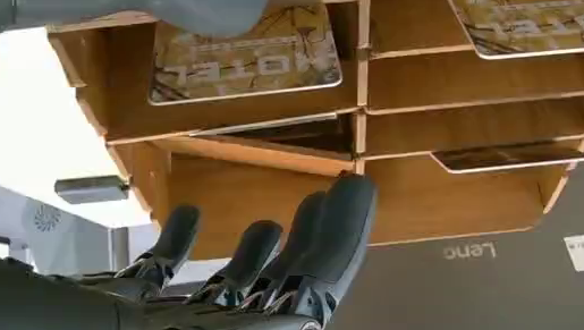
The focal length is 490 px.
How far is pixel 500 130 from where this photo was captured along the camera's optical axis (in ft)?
0.713

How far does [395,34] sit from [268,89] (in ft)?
0.219

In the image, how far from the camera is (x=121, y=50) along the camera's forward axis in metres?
0.206

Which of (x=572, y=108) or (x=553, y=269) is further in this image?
(x=553, y=269)

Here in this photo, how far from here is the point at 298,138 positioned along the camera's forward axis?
0.727ft

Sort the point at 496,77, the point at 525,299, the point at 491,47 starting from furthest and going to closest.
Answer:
1. the point at 525,299
2. the point at 496,77
3. the point at 491,47

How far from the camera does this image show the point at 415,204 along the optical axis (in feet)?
0.855

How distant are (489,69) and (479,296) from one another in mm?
239

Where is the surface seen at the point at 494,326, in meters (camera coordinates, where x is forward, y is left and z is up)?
(0.367, -0.153, -0.122)

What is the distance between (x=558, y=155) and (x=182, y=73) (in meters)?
0.149

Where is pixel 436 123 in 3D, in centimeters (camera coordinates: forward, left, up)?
(21.9, -6.3, 1.8)

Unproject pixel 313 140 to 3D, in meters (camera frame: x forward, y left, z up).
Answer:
(0.222, -0.009, 0.011)

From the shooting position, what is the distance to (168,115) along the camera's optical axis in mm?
195

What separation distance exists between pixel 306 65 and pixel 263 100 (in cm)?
4.5

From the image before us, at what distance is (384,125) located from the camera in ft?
0.719

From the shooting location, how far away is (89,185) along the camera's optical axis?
53.0cm

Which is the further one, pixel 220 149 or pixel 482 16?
pixel 220 149

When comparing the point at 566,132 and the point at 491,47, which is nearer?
the point at 491,47

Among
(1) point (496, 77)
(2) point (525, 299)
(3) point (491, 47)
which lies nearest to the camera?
(3) point (491, 47)

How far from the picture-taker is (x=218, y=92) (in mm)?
137

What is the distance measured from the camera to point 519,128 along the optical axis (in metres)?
0.218

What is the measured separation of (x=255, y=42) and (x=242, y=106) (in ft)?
0.128

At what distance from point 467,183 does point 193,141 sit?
145 millimetres
